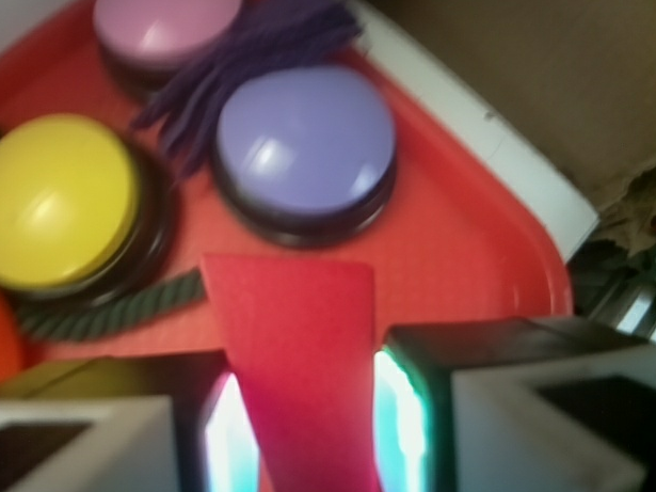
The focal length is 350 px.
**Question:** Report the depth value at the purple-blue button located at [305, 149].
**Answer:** I'd say 13.4 cm.

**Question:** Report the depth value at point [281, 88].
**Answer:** I'd say 13.8 cm.

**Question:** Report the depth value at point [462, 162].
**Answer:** I'd say 16.2 cm.

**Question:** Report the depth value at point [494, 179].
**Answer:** I'd say 16.2 cm.

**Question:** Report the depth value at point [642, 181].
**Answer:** I'd say 17.6 cm.

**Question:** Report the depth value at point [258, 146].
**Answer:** I'd say 13.3 cm.

